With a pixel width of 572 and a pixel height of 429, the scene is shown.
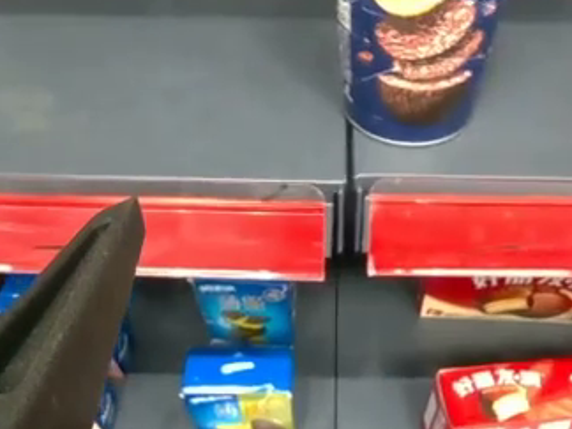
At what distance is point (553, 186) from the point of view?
24.3cm

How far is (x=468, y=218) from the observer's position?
0.246 m

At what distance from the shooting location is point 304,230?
25.1 centimetres

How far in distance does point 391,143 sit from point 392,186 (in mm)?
24

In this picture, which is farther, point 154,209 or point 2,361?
point 154,209

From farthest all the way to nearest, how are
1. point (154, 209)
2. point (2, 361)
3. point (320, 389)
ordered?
1. point (320, 389)
2. point (154, 209)
3. point (2, 361)

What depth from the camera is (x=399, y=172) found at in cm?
25.2

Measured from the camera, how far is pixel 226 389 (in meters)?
0.492

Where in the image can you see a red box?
(541, 406)

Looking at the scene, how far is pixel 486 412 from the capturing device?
0.467 meters

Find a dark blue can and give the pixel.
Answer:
(422, 27)

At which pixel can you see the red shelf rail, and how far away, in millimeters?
(525, 237), 248 millimeters

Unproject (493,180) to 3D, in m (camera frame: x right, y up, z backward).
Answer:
(0.090, 0.015, -0.246)

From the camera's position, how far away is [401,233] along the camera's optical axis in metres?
0.252

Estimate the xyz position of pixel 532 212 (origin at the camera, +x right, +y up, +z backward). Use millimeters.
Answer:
(107, 1, -243)

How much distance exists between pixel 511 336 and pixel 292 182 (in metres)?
0.463

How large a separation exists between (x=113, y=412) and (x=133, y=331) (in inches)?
3.64

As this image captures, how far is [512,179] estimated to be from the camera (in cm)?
24.6
